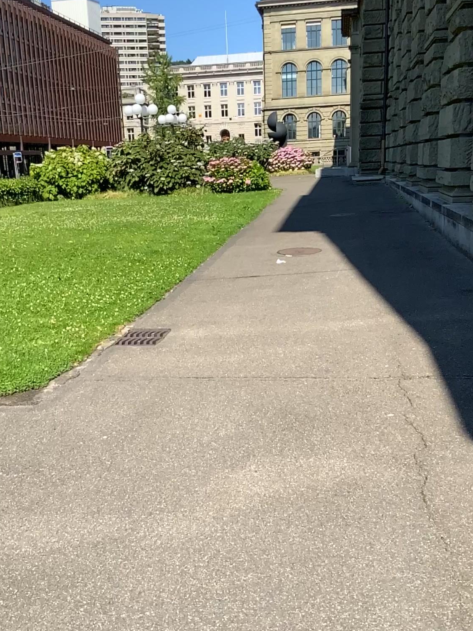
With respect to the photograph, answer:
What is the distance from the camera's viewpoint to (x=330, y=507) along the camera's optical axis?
9.38 feet

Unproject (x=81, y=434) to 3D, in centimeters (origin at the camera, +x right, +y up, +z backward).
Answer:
(-87, -67, -376)

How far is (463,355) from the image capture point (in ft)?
15.3

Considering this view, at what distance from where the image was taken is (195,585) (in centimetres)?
238

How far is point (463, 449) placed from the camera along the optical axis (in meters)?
3.29

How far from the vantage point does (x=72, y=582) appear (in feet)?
7.96

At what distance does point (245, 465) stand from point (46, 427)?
1.29m

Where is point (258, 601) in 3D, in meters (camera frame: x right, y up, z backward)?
(0.07, -0.96, -2.27)

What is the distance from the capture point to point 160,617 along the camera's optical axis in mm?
2223

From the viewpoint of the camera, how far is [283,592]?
7.60 feet

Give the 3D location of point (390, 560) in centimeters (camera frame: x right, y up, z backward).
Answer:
(56, -89, -246)

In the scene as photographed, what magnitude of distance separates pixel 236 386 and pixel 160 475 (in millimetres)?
1212

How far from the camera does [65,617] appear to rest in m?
2.24

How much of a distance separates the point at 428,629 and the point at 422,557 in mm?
384

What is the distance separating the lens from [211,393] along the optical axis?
4267mm
